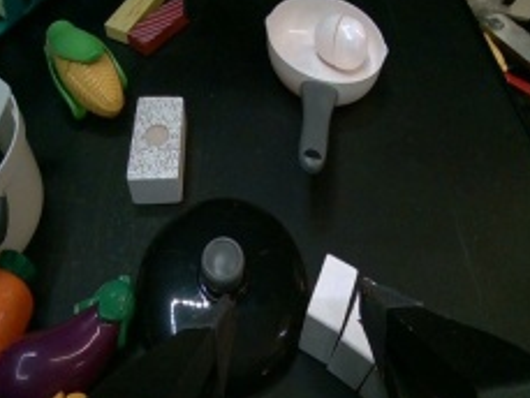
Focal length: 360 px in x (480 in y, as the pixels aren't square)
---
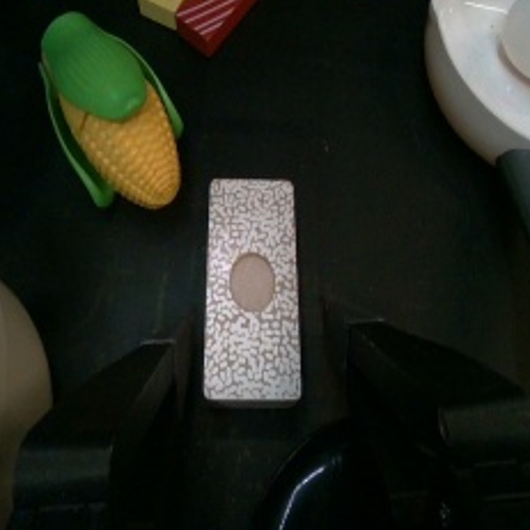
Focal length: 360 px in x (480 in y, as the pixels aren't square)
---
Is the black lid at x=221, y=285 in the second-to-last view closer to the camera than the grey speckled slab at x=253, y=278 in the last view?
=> no
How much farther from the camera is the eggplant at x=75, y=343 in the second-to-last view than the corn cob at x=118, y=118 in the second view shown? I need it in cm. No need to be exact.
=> 4 cm
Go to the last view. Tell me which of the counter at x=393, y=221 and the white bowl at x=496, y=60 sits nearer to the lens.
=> the counter
